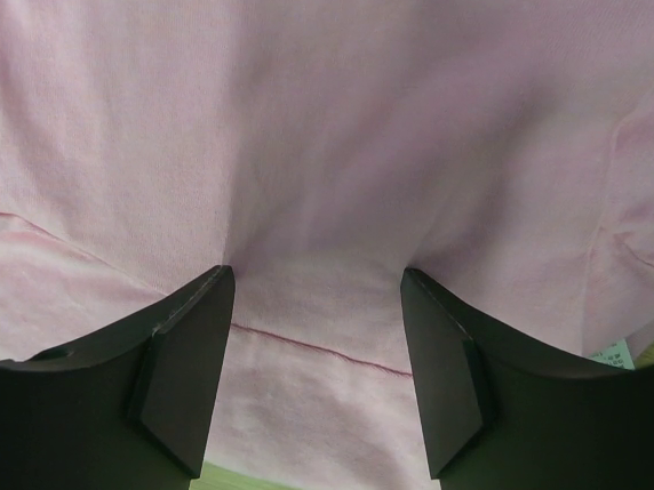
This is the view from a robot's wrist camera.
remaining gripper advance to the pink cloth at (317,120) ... 33 mm
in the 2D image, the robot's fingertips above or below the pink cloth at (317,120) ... below
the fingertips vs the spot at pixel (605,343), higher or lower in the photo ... higher
